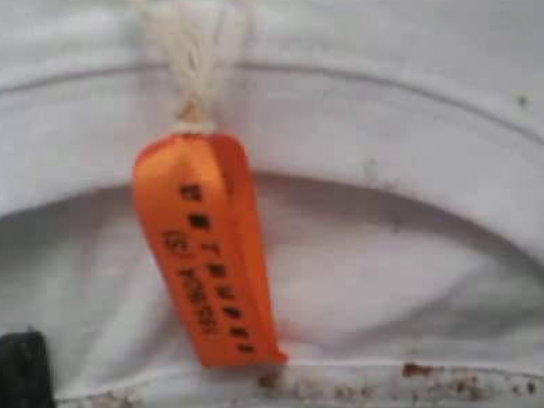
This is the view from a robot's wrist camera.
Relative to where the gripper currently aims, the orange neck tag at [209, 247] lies 1.7 centimeters to the left and 3.0 centimeters up.
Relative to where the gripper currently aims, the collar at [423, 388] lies 2.1 centimeters to the right and 1.2 centimeters down.
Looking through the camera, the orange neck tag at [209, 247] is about 10.1 centimeters away.
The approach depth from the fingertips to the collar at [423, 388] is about 1.5 centimeters.
